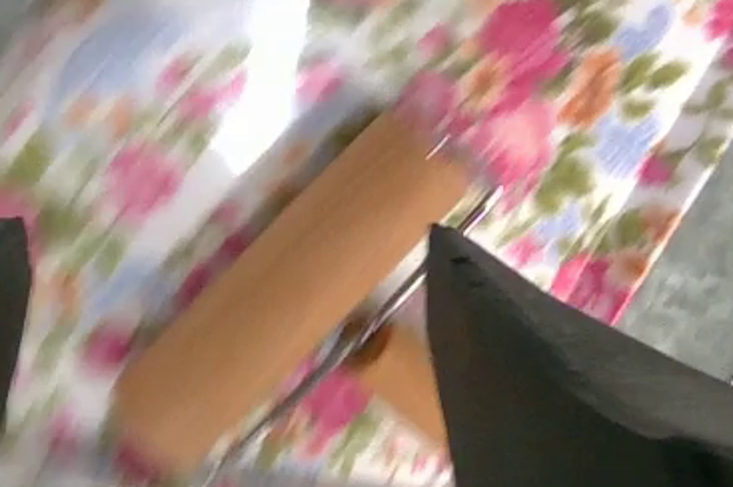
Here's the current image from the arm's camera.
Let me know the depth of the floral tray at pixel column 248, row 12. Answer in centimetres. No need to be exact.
21 cm.
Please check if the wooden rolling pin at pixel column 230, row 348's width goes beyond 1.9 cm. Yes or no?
Yes.
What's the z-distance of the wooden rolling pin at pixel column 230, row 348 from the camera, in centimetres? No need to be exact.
22 cm.
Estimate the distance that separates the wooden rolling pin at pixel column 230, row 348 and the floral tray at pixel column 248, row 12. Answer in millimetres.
83 mm.
